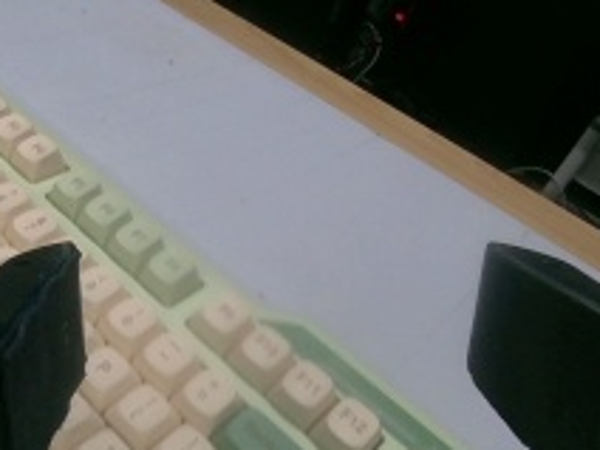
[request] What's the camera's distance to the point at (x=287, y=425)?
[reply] 19.4 cm.
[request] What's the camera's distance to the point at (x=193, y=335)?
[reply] 21.2 cm.
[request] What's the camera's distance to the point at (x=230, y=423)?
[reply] 18.3 cm.
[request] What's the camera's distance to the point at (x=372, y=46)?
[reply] 191.3 cm.
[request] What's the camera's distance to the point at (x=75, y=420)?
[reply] 17.1 cm.
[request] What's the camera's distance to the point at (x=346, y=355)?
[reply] 22.8 cm.
